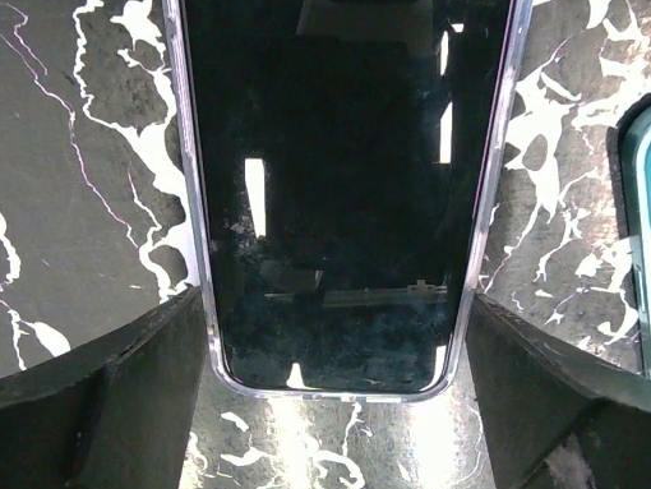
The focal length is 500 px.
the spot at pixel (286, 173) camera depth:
13 cm
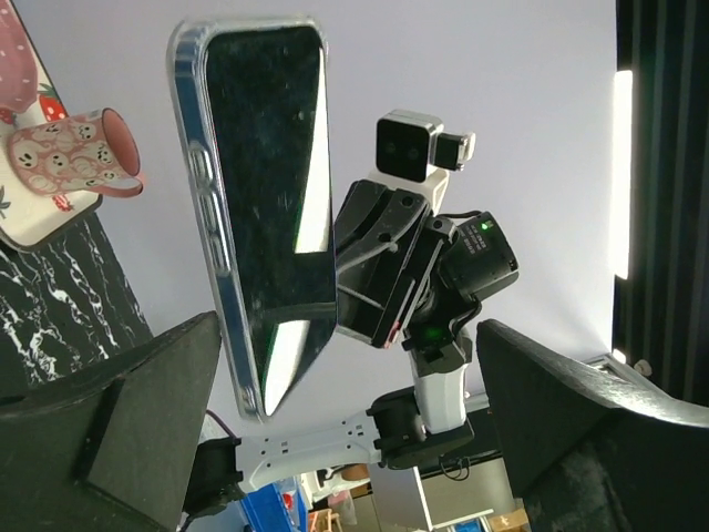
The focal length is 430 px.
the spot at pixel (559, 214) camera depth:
86 cm
